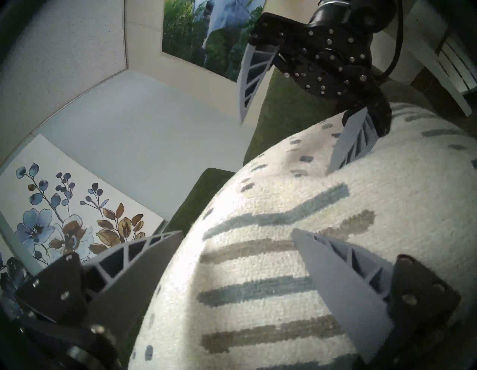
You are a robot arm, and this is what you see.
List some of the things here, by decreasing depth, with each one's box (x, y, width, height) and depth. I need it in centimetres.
1. waterfall landscape painting: [162, 0, 104, 82], 127.1 cm
2. green sofa: [165, 69, 267, 166], 50.6 cm

